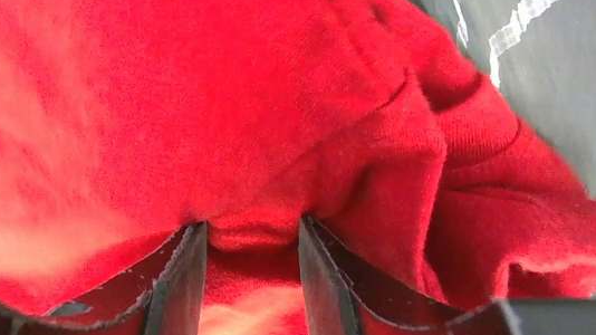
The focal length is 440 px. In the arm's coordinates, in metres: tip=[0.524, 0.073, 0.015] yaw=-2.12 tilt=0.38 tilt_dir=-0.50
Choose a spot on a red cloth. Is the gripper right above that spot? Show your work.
Red cloth: pixel (125, 68)
Spot straight below the gripper: (250, 225)
Error right in the picture ≈ -0.033 m
Error up in the picture ≈ 0.056 m
Picture right, in the arm's axes = (cos(yaw), sin(yaw)) = (cos(-2.12), sin(-2.12)) = (-0.522, -0.853)
Picture up, in the arm's axes = (-sin(yaw), cos(yaw)) = (0.853, -0.522)
Move = error right × picture right + error up × picture up = -0.033 × (-0.522, -0.853) + 0.056 × (0.853, -0.522) = (0.065, -0.001) m
Goal = tip + move = (0.524, 0.073) + (0.065, -0.001) = (0.589, 0.072) m
Length of the move = √(0.065² + (-0.001)²) = 0.065 m
Lined up (within 0.02 m)? 0.065 ≥ 0.02, so no
